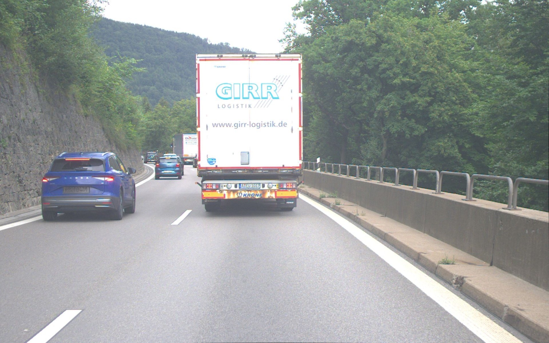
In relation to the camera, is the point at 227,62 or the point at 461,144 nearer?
the point at 227,62

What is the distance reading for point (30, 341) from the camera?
26.3 feet

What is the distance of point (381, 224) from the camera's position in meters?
19.4

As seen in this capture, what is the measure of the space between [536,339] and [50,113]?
27.0m

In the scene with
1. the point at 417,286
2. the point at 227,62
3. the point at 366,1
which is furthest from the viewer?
the point at 366,1

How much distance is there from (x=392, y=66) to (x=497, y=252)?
138 ft

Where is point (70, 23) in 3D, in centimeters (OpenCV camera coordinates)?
(-722, -512, 3497)

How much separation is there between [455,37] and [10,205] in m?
40.2

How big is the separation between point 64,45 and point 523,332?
90.7ft

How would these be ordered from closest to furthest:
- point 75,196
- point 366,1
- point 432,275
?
1. point 432,275
2. point 75,196
3. point 366,1

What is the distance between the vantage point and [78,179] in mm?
21300

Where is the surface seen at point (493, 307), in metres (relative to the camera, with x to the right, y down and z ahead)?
(2.10, 1.32, 9.35)

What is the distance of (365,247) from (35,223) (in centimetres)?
901

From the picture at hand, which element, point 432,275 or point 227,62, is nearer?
point 432,275

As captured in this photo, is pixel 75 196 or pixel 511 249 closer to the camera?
pixel 511 249

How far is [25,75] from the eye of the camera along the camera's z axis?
30.5 meters

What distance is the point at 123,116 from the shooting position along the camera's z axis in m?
57.5

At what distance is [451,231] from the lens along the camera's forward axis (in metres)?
15.4

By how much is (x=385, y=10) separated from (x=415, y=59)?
37.3ft

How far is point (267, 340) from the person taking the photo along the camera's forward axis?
8.03 m

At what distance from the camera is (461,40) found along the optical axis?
57.5 meters

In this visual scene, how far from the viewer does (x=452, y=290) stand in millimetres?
10975

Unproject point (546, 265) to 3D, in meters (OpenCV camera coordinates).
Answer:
(2.83, 1.00, 10.11)
